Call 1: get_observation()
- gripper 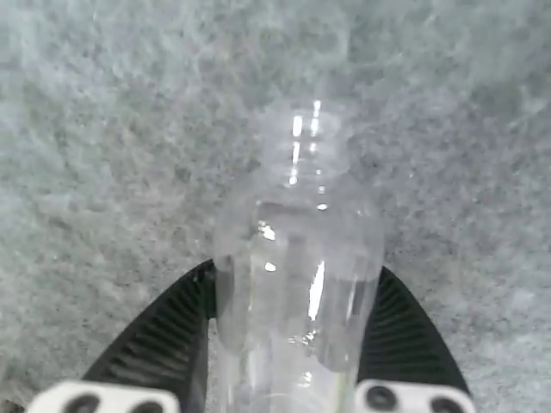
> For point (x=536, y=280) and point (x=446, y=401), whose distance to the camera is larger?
The more distant is point (x=536, y=280).
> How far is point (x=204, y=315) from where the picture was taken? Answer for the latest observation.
It's 10.5 cm away.
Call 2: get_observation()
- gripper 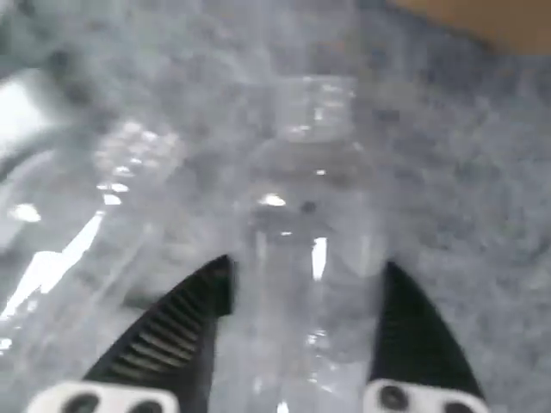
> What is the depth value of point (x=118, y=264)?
Looks like 13.9 cm.
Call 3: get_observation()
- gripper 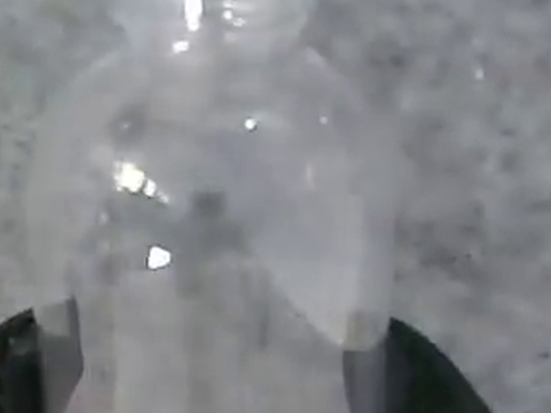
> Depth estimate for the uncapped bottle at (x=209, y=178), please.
Roughly 11.4 cm.
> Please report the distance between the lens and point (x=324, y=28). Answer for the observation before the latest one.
Approximately 10.8 cm.
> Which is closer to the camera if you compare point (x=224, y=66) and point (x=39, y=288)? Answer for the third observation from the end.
The closer one is point (x=224, y=66).
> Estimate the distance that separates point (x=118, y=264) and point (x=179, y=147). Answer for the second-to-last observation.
It's about 5.0 cm.
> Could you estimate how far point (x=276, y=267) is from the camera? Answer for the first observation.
I'd estimate 12.2 cm.
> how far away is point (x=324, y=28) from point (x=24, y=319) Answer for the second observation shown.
Straight line: 14.7 cm.
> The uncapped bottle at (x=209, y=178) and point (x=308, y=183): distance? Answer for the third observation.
Around 1.3 cm, point to point.
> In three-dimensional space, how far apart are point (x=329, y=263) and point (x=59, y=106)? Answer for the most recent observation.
That's roughly 4.2 cm.
